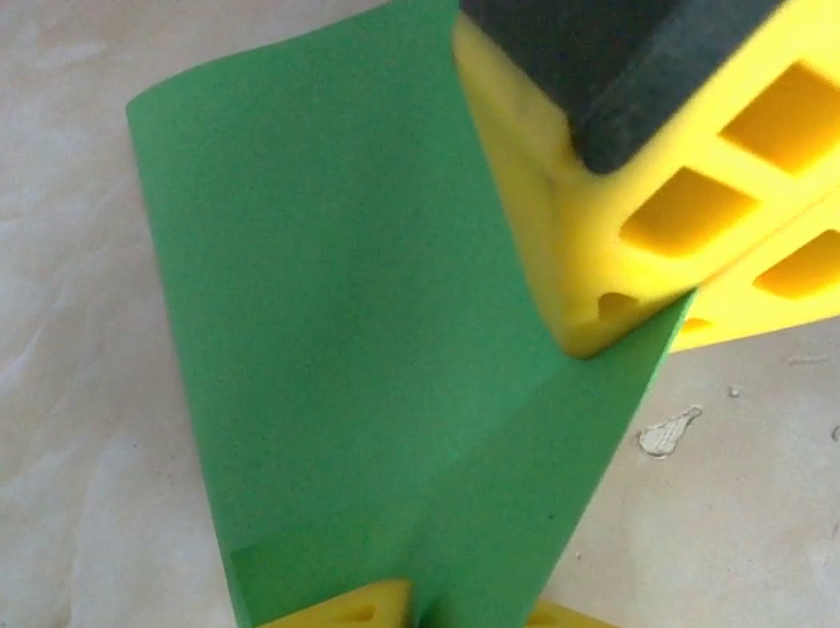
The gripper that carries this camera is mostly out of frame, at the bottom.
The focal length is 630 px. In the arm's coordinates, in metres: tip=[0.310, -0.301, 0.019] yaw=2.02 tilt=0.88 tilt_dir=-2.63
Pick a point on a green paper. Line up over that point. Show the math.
Green paper: pixel (352, 317)
Spot straight below the gripper: (443, 616)
Gap right in the image ≈ -0.018 m
Gap up in the image ≈ 0.053 m
Image right, in the arm's axes = (cos(yaw), sin(yaw)) = (cos(2.02), sin(2.02)) = (-0.434, 0.901)
Image up, in the arm's axes = (-sin(yaw), cos(yaw)) = (-0.901, -0.434)
Move = gap right × image right + gap up × image up = -0.018 × (-0.434, 0.901) + 0.053 × (-0.901, -0.434) = (-0.040, -0.039) m
Goal = tip + move = (0.310, -0.301) + (-0.040, -0.039) = (0.270, -0.340) m
Distance to move = √((-0.040)² + (-0.039)²) = 0.056 m
Lined up before the move (within 0.02 m)? 0.056 ≥ 0.02, so no
